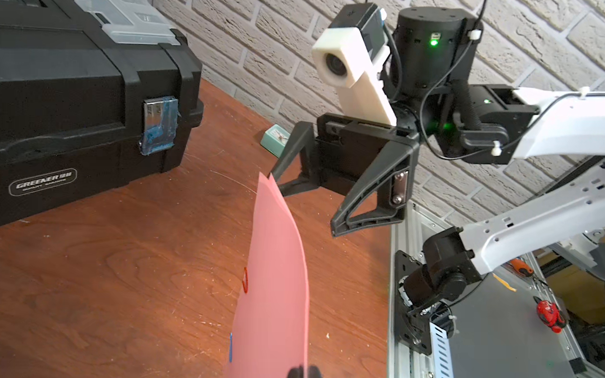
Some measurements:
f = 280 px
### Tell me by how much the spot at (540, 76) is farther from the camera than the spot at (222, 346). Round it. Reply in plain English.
Depth difference is 23 centimetres.

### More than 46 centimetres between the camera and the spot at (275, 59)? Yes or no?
Yes

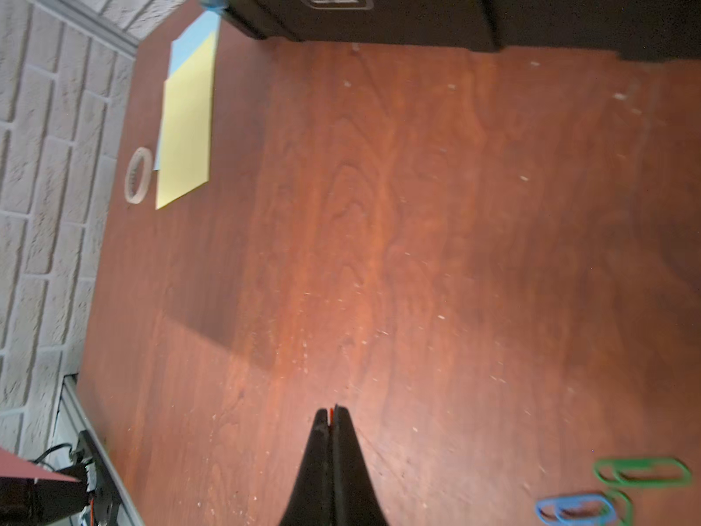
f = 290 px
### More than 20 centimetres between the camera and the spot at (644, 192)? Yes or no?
No

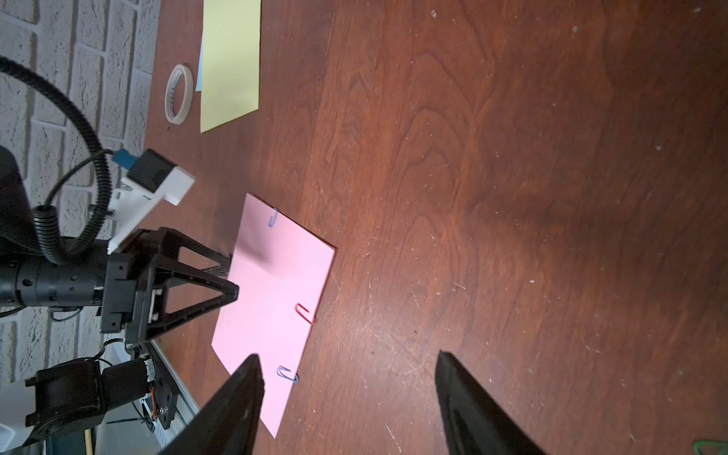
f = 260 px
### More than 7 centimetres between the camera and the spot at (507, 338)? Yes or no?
Yes

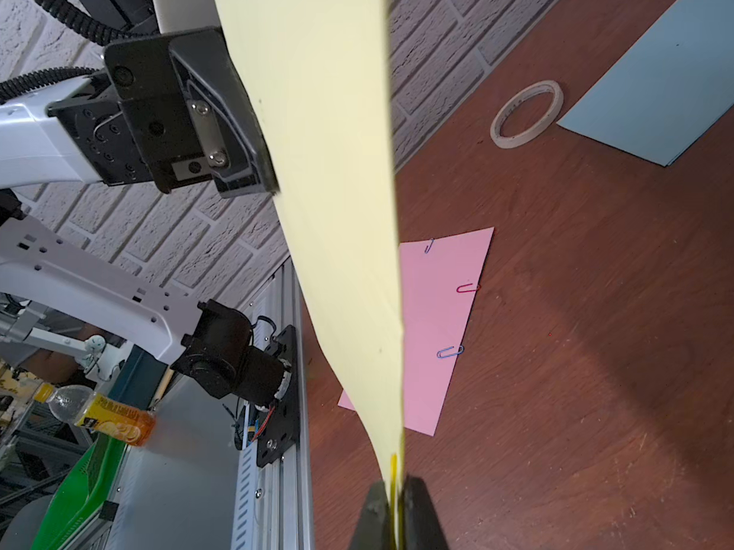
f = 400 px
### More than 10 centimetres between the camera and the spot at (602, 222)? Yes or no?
Yes

